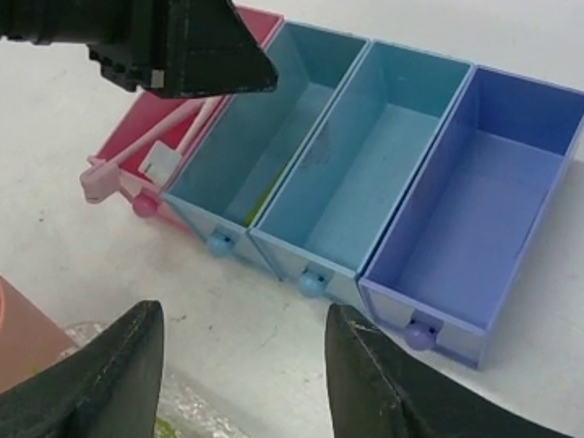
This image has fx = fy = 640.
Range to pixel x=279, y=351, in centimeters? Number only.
44
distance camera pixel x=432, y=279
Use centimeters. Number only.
43
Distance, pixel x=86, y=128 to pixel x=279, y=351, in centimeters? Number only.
29
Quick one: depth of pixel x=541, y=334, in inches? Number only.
16
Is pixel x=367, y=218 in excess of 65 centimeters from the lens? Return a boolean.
False
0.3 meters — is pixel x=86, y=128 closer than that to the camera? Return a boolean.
False
